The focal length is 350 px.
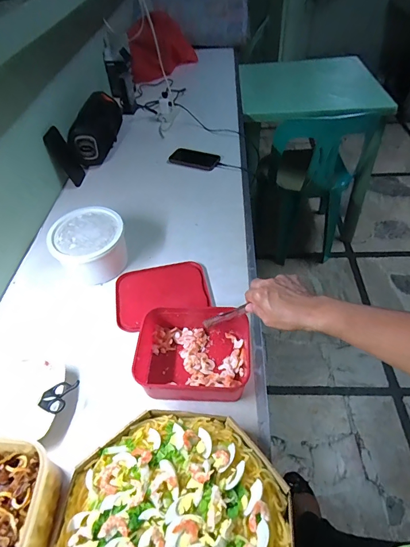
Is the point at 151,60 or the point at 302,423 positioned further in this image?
the point at 151,60

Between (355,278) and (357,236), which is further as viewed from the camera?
(357,236)

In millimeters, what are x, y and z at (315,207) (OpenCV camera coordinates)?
(617, -370, 1952)

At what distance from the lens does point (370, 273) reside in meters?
1.65

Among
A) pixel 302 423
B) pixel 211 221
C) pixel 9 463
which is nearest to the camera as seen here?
pixel 9 463

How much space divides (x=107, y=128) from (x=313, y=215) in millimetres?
1243

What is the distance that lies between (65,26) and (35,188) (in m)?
0.58

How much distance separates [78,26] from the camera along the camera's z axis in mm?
1195

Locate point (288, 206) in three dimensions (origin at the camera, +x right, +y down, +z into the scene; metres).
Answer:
(0.468, -0.374, 1.956)

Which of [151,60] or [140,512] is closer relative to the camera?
[140,512]

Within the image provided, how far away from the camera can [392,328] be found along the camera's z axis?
0.41 m

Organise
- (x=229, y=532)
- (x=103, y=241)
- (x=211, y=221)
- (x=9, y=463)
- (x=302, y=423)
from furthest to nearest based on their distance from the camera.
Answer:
(x=302, y=423) → (x=211, y=221) → (x=103, y=241) → (x=9, y=463) → (x=229, y=532)

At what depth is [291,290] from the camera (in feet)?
1.64

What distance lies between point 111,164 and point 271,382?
0.99 meters

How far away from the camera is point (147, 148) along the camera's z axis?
1.22 m

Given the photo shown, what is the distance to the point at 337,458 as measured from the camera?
3.836 ft

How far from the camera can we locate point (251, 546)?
43.0cm

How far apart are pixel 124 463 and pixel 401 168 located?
2321mm

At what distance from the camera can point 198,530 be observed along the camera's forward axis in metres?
0.45

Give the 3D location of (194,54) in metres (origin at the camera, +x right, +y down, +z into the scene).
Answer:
(-0.052, -1.123, 1.792)

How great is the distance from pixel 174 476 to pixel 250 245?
0.53 metres

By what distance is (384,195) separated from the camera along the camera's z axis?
6.620 ft

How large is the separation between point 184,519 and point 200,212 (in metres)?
0.70
